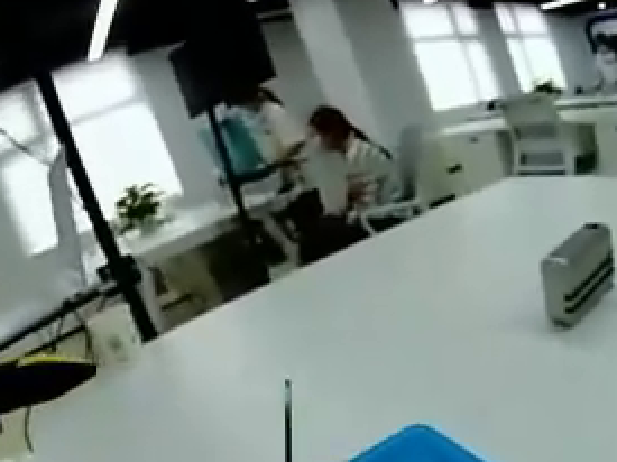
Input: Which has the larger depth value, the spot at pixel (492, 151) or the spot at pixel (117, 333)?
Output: The spot at pixel (492, 151)
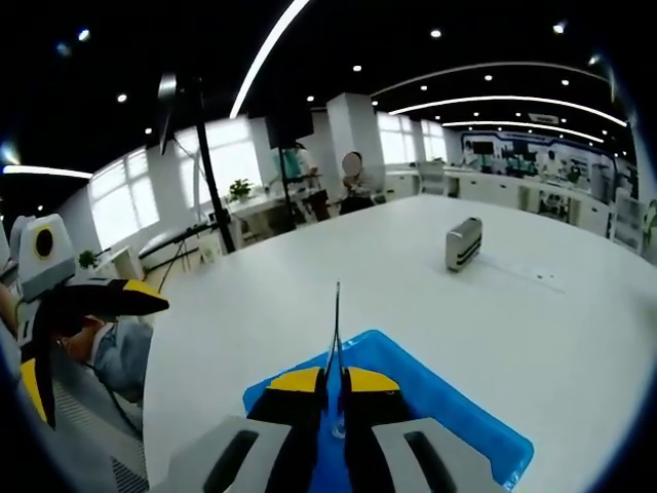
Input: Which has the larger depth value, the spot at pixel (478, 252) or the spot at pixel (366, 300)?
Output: The spot at pixel (478, 252)
